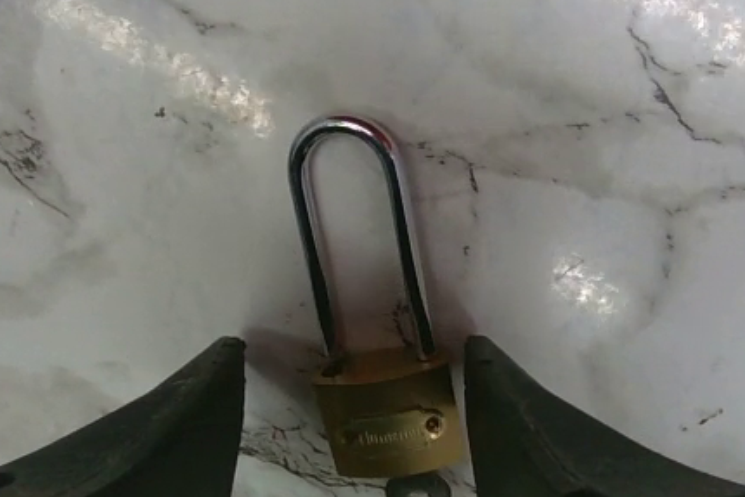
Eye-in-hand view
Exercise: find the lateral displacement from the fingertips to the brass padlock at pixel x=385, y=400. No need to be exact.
right 7 millimetres
